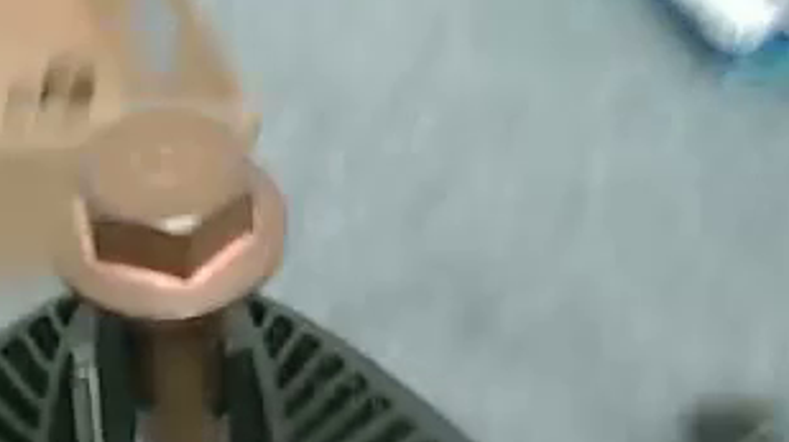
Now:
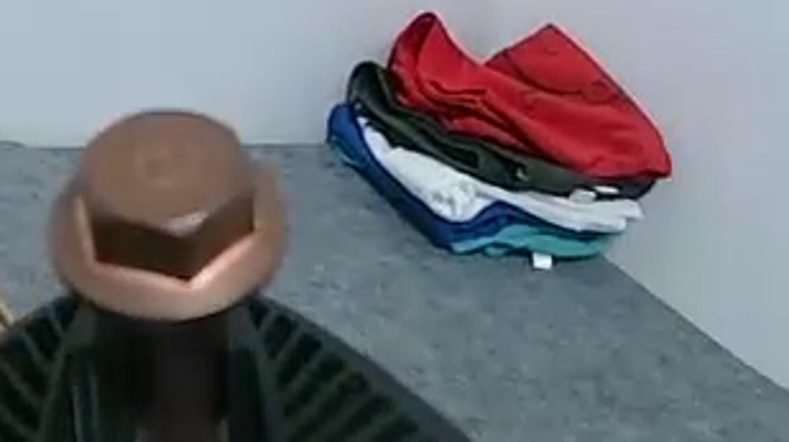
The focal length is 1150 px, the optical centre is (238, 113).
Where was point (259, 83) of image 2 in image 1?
out of view
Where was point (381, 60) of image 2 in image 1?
out of view
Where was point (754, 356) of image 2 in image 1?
out of view
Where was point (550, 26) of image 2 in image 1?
out of view
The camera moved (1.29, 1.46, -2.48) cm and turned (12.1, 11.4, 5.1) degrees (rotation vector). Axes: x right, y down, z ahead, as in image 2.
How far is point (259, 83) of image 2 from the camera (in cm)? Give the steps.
In image 1: out of view, so can't triangulate
Estimated depth ≈ 76.5 cm
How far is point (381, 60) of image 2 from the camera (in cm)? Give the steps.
In image 1: out of view, so can't triangulate
Estimated depth ≈ 83.0 cm
